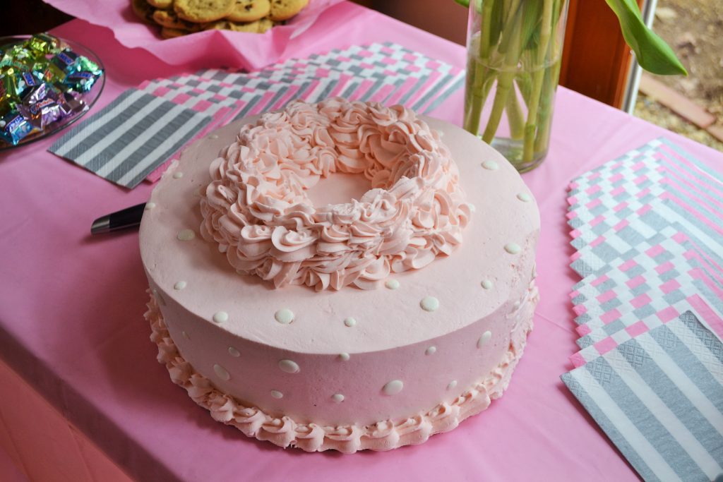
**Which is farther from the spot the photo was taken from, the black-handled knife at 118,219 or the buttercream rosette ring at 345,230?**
The black-handled knife.

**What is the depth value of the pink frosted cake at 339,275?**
It's 71.4cm away.

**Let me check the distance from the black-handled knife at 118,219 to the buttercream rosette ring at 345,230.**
Just about 25.9cm.

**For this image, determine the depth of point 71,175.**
Point 71,175 sits about 96.9cm away.

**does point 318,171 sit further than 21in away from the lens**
yep

